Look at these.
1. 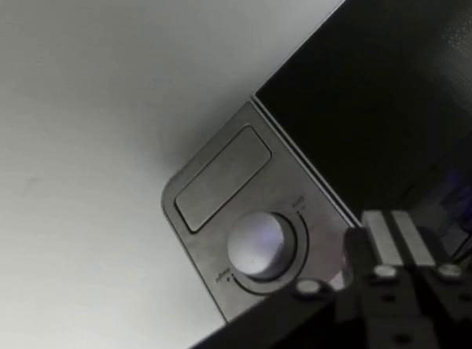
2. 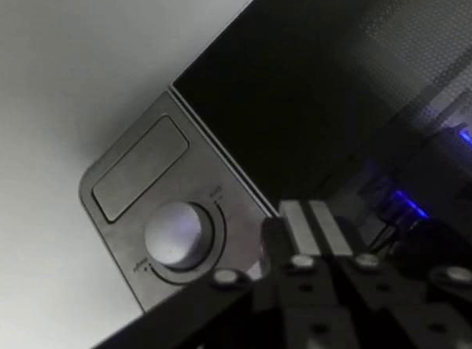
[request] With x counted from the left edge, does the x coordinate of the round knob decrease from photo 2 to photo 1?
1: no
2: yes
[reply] 1: no
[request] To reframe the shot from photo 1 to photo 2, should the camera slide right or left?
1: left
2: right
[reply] 2: right
